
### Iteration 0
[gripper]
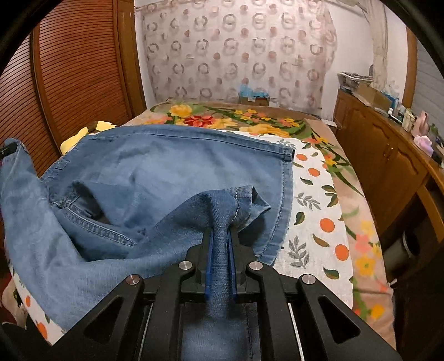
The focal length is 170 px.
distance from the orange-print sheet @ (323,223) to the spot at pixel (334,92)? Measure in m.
about 2.1 metres
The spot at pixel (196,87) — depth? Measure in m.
about 1.7 metres
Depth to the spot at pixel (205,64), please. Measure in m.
about 1.5 metres

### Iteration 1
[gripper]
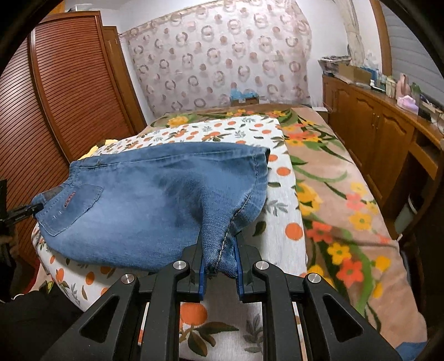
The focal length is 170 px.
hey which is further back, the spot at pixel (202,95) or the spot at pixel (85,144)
the spot at pixel (202,95)
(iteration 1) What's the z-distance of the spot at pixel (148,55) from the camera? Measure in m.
about 1.5 metres

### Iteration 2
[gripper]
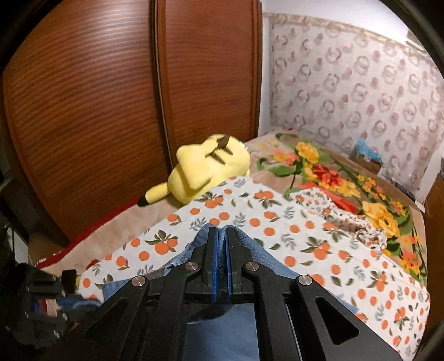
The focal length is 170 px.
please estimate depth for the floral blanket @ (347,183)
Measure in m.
about 0.8 metres
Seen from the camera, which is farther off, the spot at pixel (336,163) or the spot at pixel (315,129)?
the spot at pixel (315,129)

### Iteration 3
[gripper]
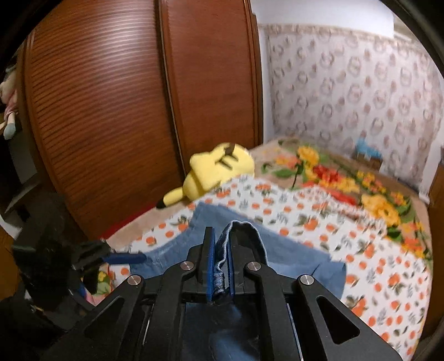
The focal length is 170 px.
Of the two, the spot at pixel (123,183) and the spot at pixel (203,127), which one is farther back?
the spot at pixel (203,127)
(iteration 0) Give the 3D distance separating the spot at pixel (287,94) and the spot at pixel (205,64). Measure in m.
about 1.0 metres
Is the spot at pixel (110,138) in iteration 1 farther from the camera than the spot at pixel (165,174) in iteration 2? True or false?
true
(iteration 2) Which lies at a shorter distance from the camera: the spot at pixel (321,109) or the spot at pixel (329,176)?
the spot at pixel (329,176)
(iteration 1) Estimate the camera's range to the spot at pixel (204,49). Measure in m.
about 1.5 metres
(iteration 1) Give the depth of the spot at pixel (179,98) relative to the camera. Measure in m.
about 1.9 metres
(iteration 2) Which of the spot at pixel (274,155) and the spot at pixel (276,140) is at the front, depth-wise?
the spot at pixel (274,155)
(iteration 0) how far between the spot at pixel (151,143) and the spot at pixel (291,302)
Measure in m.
about 0.3 metres
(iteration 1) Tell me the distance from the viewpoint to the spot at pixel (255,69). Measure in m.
about 1.7 metres
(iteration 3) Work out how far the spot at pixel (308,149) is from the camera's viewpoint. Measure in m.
about 1.1 metres
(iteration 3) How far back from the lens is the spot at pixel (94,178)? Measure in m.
about 0.7 metres
